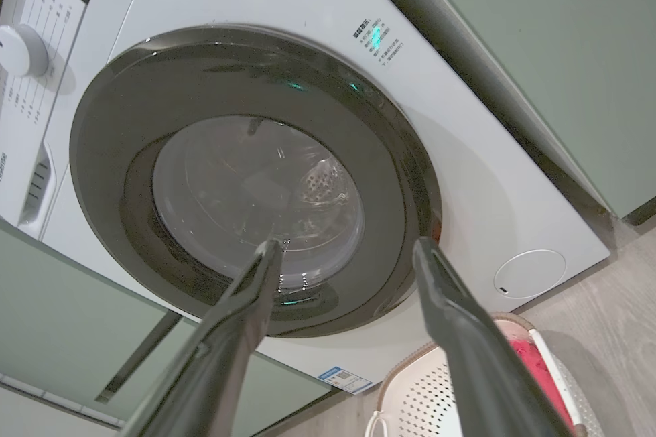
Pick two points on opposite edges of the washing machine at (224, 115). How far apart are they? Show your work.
Real span ≈ 85.0 cm
Edge pixels: (1, 9), (566, 279)
Span in the image = √((566 − 1)² + (279 − 9)²) = 626 px
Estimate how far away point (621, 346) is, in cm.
45.4
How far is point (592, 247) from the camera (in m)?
0.504
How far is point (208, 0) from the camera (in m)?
0.322
